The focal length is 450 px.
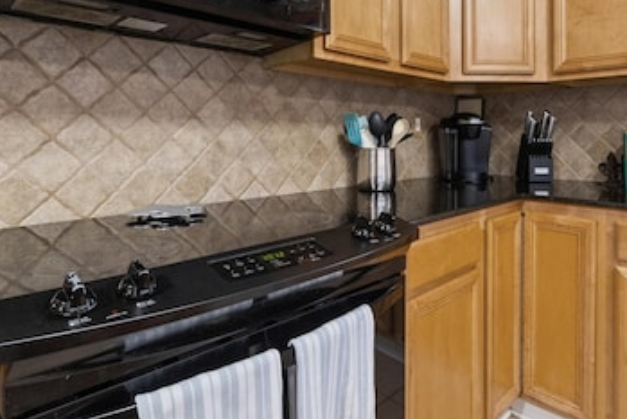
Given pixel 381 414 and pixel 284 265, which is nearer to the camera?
pixel 284 265

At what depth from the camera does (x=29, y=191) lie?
125 centimetres

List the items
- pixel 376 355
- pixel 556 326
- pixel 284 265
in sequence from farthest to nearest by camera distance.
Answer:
pixel 556 326, pixel 376 355, pixel 284 265

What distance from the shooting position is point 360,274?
3.52ft

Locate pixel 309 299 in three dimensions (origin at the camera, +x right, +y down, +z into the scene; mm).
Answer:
(0, 178, 976)

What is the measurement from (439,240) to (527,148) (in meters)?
0.95

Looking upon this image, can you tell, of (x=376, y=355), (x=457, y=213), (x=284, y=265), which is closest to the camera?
(x=284, y=265)

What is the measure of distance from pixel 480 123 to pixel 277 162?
1.00 m

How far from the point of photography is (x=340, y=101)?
6.27 feet

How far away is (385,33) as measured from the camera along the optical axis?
158cm

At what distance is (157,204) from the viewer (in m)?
1.46

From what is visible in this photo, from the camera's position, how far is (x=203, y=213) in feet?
4.58

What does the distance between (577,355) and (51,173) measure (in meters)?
1.84

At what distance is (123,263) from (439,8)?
157 centimetres

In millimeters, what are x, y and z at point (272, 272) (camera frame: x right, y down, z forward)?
(-73, 114, 913)

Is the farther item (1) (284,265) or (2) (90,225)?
(2) (90,225)

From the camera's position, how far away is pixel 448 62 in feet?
6.14

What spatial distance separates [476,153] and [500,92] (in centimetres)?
52

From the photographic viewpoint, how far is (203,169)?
1544 mm

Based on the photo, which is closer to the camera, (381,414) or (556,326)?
(381,414)

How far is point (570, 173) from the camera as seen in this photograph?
217 centimetres

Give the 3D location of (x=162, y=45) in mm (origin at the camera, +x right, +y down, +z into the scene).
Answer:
(-464, -517, 1413)

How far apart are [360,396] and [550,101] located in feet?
6.10
